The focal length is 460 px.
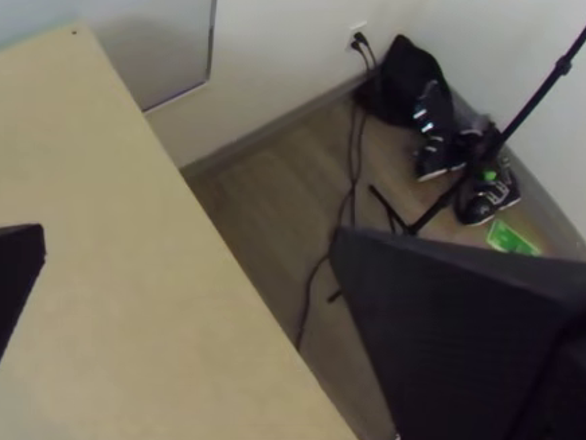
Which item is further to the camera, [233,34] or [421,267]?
[233,34]

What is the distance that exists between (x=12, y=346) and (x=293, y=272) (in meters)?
1.06

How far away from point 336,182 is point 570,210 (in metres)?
0.94

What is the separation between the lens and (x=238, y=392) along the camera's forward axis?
1.310 feet

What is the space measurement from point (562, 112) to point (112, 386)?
1525 mm

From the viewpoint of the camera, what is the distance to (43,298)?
1.266 ft

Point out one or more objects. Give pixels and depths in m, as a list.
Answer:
- floor (265, 189): 1.478 m

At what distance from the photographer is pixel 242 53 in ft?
3.29

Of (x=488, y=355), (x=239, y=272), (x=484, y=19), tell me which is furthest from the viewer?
(x=484, y=19)

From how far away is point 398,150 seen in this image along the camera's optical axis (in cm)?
166.0

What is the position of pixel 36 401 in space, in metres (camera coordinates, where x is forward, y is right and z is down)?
(0.348, -0.214, 0.177)

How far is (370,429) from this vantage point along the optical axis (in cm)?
125.7

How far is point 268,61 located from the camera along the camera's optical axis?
110.7cm

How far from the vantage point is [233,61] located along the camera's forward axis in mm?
1002

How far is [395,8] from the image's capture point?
133.7 cm

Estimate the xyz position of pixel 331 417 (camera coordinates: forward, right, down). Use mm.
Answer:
(407, 43, 187)

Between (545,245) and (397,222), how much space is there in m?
0.69
